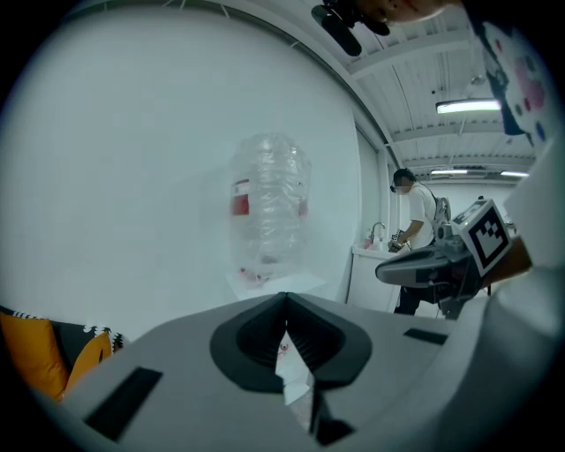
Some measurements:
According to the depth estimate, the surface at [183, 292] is 16.1 in from the camera.
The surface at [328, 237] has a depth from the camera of 36.3 in.
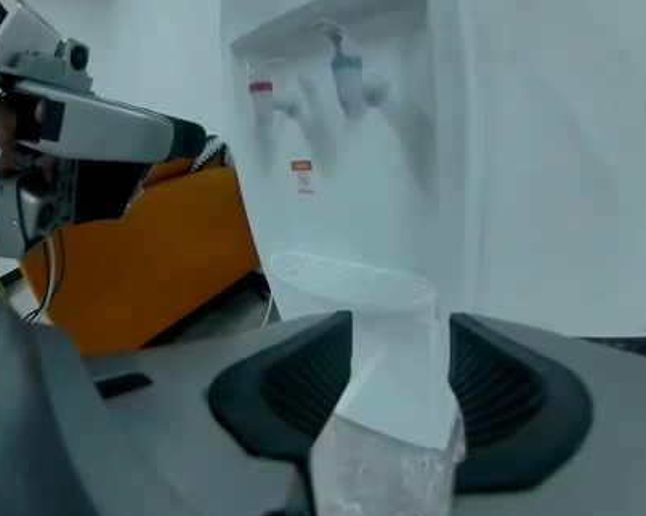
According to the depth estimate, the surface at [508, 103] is 10.7 in from the camera.
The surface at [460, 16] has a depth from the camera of 3.6 in.
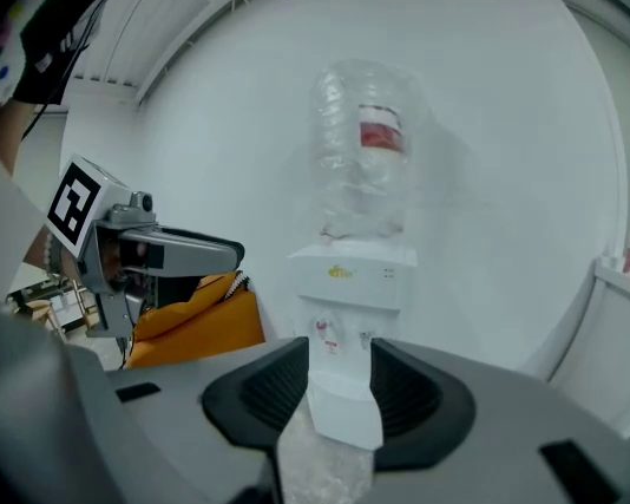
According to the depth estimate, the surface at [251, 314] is 37.2 in from the camera.
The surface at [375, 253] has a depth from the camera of 14.2 in.
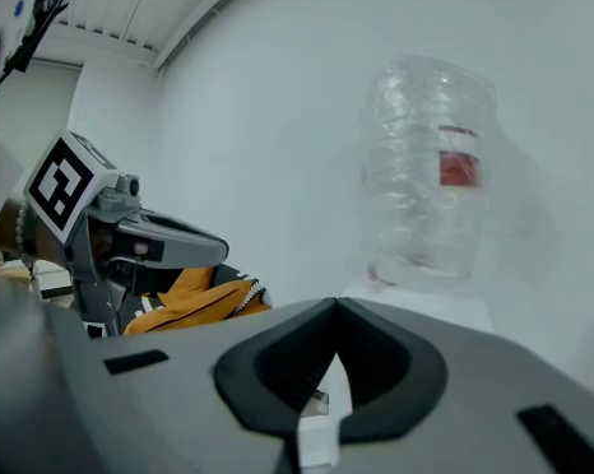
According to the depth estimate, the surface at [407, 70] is 8.8 in from the camera.
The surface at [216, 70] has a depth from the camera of 38.9 in.
